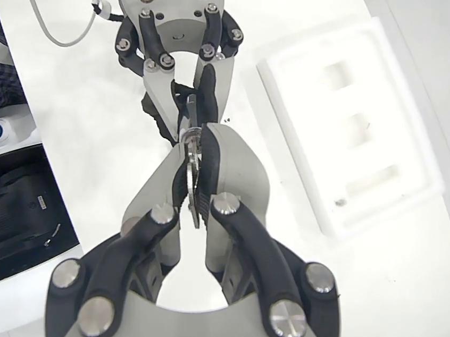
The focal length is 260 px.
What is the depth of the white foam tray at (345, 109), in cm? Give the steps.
Real size ≈ 30.7 cm
Edges: (315, 34), (387, 217)
Apparent size = √((387 - 315)² + (217 - 34)²) = 197 px
Distance = focal length · real size / apparent size = 260 · 30.7 / 197 = 40.5 cm
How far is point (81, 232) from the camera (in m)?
0.401
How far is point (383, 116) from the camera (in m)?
0.392
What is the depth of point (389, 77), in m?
0.392
